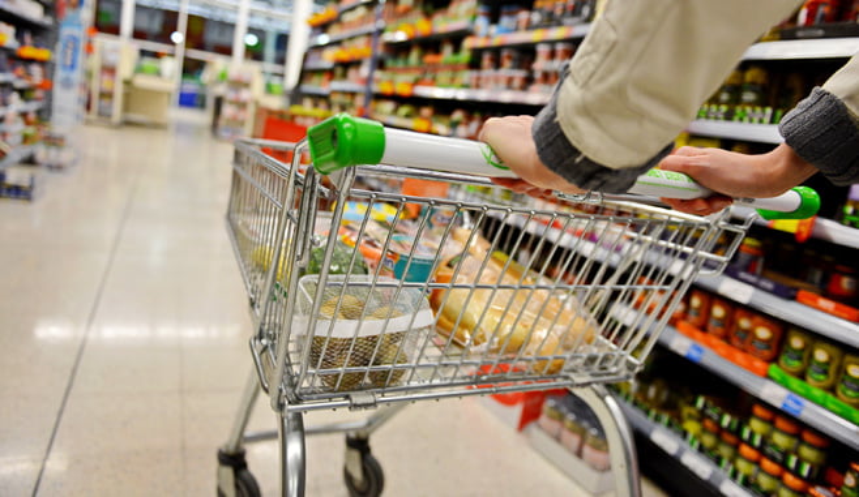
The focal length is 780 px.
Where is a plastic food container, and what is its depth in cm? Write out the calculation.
Location: (359, 330)
Opposite edges: (295, 334), (432, 325)
Apparent span = sqrt((432 - 295)^2 + (334 - 325)^2) = 137 px
Actual span: about 15.9 cm
Distance = focal length * actual span / apparent span = 780 * 15.9 / 137 = 90.5 cm
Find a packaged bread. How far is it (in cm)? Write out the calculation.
Location: (508, 309)
Opposite edges: (436, 279), (590, 342)
Apparent span = sqrt((590 - 436)^2 + (342 - 279)^2) = 166 px
Actual span: about 22.3 cm
Distance = focal length * actual span / apparent span = 780 * 22.3 / 166 = 104.8 cm
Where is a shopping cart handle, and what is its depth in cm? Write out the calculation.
Location: (483, 161)
Opposite edges: (307, 137), (816, 208)
Apparent span = sqrt((816 - 307)^2 + (208 - 137)^2) = 514 px
Actual span: about 47.6 cm
Distance = focal length * actual span / apparent span = 780 * 47.6 / 514 = 72.2 cm
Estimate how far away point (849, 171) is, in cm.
83.1
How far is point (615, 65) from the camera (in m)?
0.607
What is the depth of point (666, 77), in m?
0.611
